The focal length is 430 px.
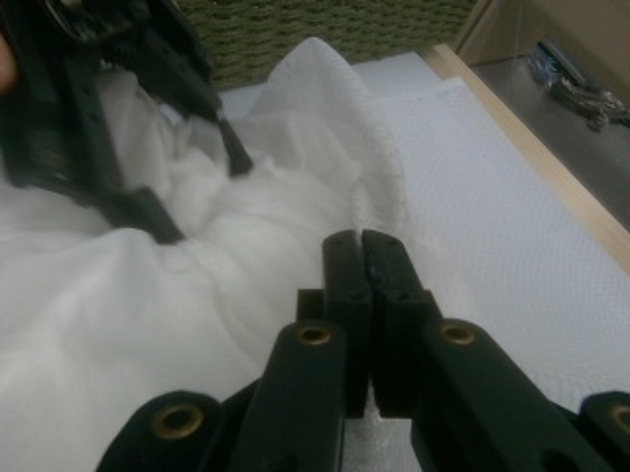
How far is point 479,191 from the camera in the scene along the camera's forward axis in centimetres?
37.4

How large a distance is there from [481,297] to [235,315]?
19.2cm

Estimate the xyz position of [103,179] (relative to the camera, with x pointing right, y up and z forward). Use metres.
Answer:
(-0.082, 0.022, 0.165)

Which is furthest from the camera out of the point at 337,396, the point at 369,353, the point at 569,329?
the point at 569,329

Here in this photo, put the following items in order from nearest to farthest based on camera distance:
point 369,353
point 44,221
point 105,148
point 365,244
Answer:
point 369,353 < point 365,244 < point 105,148 < point 44,221

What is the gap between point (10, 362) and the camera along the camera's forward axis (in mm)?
185

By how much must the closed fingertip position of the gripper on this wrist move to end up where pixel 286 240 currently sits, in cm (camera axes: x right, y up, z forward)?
(-2.4, 0.4, 10.3)

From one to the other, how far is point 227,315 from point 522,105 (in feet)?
5.566

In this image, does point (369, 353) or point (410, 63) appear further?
point (410, 63)

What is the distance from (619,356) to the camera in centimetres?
32.4

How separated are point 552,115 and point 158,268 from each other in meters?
1.787

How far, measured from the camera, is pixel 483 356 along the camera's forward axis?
64mm

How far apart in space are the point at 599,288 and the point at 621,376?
7.5 centimetres

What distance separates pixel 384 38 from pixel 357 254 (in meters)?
0.361

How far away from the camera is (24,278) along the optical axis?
19.2 cm

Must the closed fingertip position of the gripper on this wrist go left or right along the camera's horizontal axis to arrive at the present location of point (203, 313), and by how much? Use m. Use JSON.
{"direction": "left", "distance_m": 0.064}

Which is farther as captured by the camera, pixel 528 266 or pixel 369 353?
pixel 528 266

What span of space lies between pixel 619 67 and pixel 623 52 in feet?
0.127

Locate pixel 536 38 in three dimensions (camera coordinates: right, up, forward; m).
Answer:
(0.858, 0.766, 1.638)

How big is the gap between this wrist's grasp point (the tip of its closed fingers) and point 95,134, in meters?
0.111

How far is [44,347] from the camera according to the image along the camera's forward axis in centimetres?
19.0

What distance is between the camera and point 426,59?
449 mm

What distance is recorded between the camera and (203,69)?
0.219 m

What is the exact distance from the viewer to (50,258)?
197 mm

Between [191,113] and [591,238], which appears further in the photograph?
[591,238]

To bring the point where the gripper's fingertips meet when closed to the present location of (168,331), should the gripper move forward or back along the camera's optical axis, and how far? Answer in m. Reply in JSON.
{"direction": "forward", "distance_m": 0.093}

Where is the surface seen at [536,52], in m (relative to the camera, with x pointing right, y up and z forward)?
(0.883, 0.734, 1.687)
